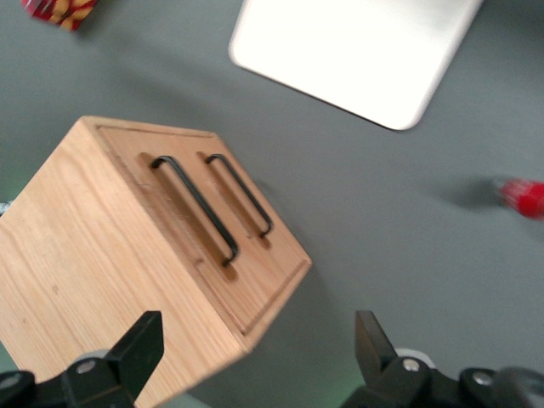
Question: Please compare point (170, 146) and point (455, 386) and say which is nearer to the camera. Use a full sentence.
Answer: Point (170, 146) and point (455, 386) differ in depth, and the closer of them is point (455, 386).

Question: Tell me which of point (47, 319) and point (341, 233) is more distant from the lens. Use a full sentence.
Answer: Comparing point (341, 233) and point (47, 319), the more distant object is point (341, 233).

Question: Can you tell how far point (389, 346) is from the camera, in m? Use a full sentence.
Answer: Seen from the camera, point (389, 346) lies at a depth of 0.109 m.

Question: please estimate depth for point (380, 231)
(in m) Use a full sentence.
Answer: The distance between the lens and point (380, 231) is 0.616 m.

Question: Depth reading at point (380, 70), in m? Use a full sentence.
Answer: Point (380, 70) is at a depth of 0.573 m.

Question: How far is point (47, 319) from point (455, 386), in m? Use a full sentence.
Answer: The actual distance between point (47, 319) and point (455, 386) is close to 0.481 m.

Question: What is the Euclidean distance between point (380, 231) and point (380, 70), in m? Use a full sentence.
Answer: Taking depth into account, point (380, 231) and point (380, 70) are 0.290 m apart.

